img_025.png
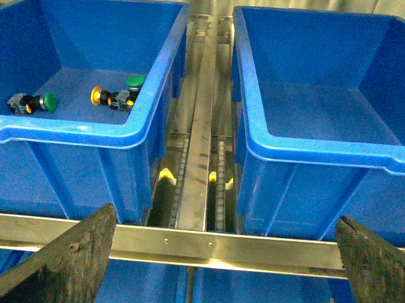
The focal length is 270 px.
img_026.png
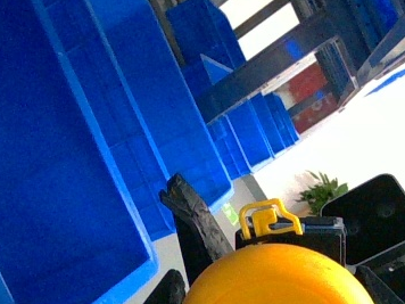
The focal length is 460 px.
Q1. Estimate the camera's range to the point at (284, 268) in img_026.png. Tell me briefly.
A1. Maybe 7.8 centimetres.

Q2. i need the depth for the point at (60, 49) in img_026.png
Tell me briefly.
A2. Its depth is about 44.8 centimetres.

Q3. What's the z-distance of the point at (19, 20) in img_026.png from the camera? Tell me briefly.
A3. Maybe 44.2 centimetres.

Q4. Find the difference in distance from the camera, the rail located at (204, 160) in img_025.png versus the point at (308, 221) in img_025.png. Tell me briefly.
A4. It's 10.2 centimetres farther away.

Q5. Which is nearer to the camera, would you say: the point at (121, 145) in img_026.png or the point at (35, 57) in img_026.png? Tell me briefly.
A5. I'd say the point at (35, 57) in img_026.png.

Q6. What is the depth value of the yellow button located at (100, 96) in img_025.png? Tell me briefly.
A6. Around 54.8 centimetres.

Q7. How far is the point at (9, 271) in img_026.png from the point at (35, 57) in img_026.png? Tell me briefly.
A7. approx 21.5 centimetres

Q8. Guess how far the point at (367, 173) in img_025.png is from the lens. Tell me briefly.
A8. It's 23.8 centimetres away.

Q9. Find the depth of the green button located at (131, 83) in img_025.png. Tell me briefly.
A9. That's 56.7 centimetres.

